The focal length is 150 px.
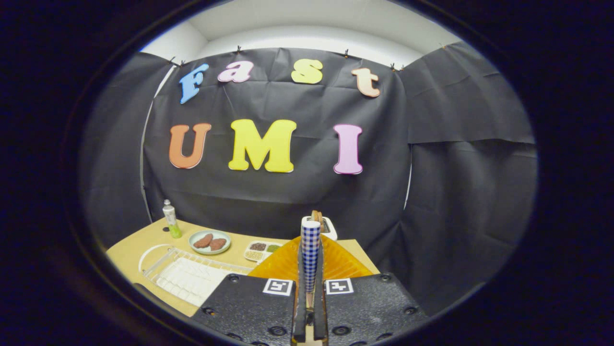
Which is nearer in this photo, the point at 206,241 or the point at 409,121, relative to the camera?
the point at 206,241

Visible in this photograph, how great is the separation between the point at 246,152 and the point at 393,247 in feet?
3.775

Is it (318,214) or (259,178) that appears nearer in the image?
(318,214)

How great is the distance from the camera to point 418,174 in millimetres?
753

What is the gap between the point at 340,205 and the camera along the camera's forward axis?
0.820 m

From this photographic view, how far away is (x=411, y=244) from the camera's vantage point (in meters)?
0.689

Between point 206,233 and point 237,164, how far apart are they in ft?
1.462

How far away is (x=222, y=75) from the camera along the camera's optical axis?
63.9 cm

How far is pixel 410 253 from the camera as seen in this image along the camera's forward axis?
26.34 inches

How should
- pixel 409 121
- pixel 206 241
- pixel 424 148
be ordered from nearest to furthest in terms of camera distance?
1. pixel 206 241
2. pixel 424 148
3. pixel 409 121

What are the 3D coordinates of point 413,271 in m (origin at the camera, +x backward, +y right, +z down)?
(-0.579, 0.601, 0.634)

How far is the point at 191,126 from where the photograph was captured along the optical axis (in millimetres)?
659

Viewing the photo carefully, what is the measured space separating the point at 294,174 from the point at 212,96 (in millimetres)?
756

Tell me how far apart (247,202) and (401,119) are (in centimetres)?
108.6

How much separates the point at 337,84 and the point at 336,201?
0.791m

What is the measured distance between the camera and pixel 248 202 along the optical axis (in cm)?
75.2

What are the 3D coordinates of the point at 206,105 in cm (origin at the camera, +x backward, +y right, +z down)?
(-66.2, -63.4, -49.9)

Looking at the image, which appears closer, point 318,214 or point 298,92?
point 318,214

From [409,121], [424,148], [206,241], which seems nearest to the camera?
[206,241]

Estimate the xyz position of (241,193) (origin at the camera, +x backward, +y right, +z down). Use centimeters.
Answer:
(-74.6, -36.7, 9.9)

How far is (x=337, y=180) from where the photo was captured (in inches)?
31.80

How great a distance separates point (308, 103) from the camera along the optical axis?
30.04 inches

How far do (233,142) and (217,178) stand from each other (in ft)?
0.786
